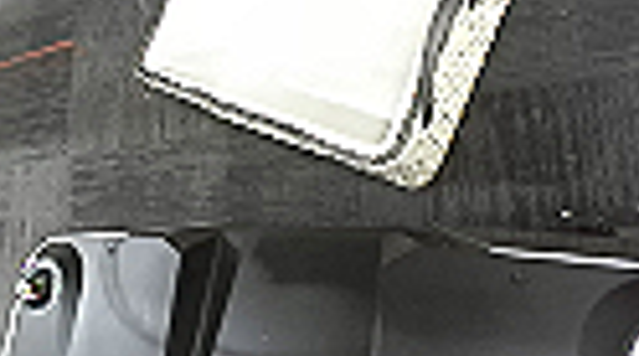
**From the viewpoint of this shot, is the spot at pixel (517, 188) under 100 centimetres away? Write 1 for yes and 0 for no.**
1

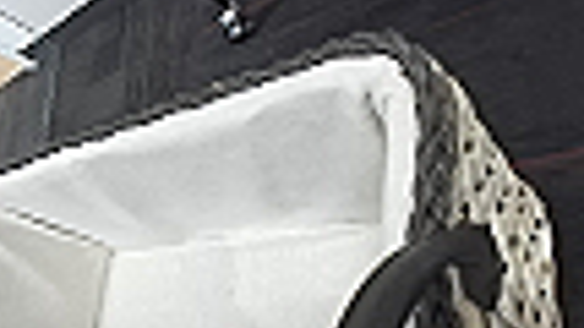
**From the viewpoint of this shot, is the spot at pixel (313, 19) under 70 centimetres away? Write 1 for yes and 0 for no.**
0

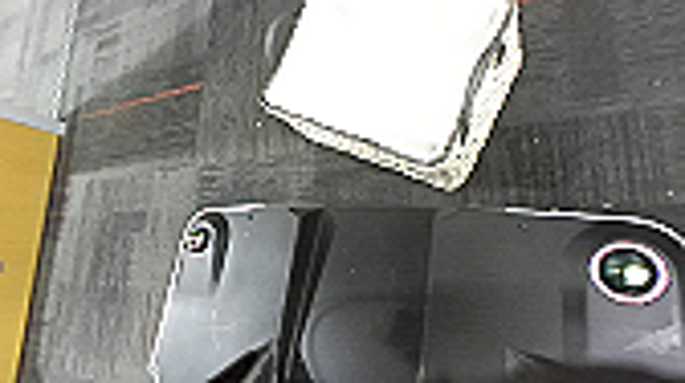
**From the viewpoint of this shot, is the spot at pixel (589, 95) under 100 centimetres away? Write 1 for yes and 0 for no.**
1

